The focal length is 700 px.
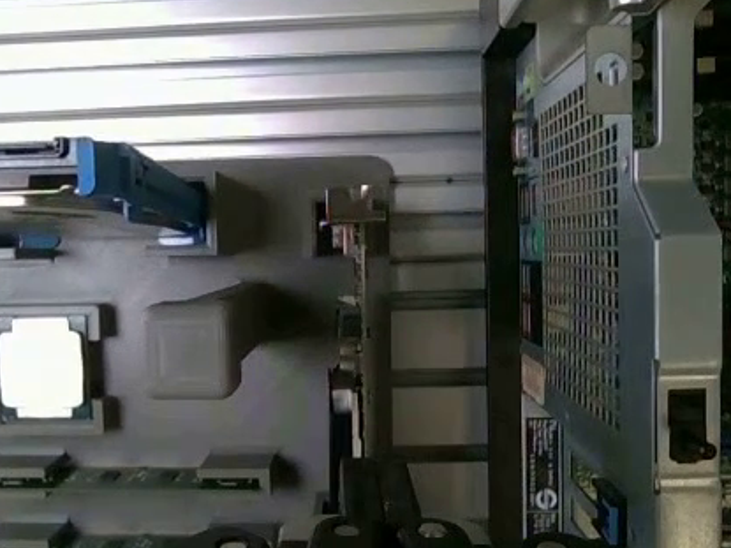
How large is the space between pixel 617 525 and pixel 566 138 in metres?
0.135

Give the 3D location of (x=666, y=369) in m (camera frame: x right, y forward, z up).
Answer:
(0.078, 0.183, -0.025)

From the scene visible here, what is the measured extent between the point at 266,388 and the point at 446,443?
3.78 inches

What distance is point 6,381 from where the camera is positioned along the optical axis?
331mm

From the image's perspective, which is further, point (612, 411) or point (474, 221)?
point (474, 221)

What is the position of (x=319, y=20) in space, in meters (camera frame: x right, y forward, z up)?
(-0.023, 0.351, 0.128)

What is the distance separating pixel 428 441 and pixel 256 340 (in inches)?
4.11

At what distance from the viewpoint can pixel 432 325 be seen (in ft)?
1.165

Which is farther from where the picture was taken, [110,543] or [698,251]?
[110,543]

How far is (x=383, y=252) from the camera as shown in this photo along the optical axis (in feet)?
1.137

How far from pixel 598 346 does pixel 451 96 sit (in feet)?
0.558

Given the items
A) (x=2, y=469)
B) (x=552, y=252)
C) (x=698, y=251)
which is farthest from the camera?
(x=2, y=469)

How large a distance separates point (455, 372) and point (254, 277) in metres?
0.113

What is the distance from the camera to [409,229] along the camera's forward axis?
1.162 ft

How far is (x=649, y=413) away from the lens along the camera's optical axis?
0.188 m

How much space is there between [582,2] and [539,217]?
8.8 centimetres

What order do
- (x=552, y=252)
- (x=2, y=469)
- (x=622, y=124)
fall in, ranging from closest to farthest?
1. (x=622, y=124)
2. (x=552, y=252)
3. (x=2, y=469)

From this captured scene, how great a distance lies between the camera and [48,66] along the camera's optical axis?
0.352m

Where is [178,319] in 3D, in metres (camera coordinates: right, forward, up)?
(-0.056, 0.206, -0.014)

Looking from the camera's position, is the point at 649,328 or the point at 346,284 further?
the point at 346,284

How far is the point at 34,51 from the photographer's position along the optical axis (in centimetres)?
35.1

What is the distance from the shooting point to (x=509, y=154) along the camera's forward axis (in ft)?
1.086

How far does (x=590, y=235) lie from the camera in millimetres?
236
